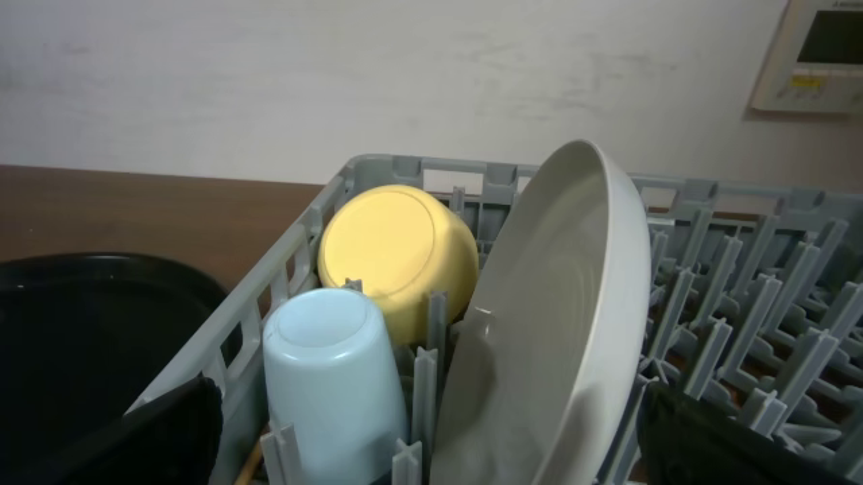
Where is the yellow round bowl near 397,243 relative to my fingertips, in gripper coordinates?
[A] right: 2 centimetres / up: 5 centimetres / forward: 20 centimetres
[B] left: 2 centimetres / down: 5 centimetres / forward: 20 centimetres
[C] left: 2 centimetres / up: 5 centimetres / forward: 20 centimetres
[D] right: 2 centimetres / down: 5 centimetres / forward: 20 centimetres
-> [B]
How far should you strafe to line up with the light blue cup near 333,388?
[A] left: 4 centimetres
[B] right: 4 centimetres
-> [A]
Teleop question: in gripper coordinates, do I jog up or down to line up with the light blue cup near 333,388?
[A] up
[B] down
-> [B]
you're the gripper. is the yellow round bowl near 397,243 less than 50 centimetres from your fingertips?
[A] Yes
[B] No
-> [A]
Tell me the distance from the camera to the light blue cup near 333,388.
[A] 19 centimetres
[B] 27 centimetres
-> [A]
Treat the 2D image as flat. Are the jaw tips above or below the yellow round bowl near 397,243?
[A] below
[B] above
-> [A]
